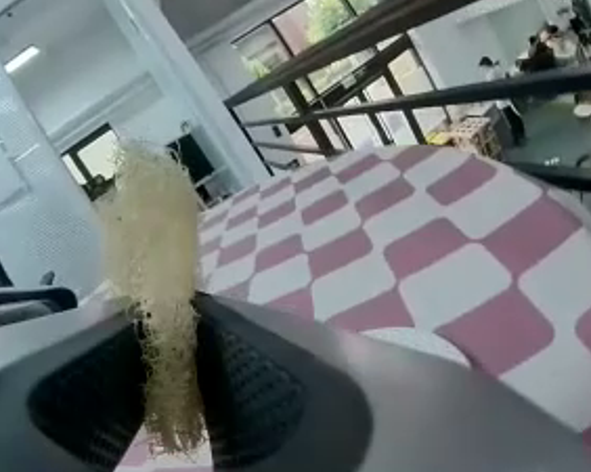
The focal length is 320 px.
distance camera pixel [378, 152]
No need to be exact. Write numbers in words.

Sixty-two centimetres

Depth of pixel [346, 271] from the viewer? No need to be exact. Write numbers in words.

Forty-one centimetres

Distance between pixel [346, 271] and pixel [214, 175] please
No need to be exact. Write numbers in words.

Two hundred seventy-one centimetres

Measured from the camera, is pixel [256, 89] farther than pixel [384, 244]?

Yes

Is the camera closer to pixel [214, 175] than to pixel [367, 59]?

Yes

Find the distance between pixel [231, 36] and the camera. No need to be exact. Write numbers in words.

Four hundred six centimetres

